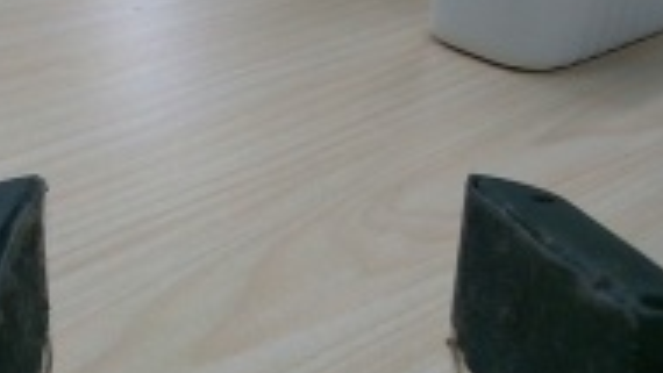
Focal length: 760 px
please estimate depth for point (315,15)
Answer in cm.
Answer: 39.5
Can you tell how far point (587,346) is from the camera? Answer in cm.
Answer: 8.2
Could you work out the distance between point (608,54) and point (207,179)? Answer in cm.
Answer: 20.4
